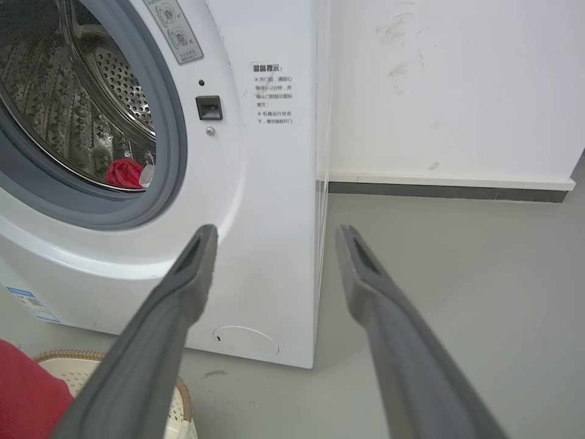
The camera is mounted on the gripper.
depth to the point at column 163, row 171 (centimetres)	32.2
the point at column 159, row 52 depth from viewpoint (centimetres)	25.0
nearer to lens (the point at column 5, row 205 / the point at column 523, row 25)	point at column 5, row 205
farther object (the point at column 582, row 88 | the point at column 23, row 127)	point at column 582, row 88
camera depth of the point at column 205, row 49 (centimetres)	24.1
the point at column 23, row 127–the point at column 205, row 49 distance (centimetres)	38.8
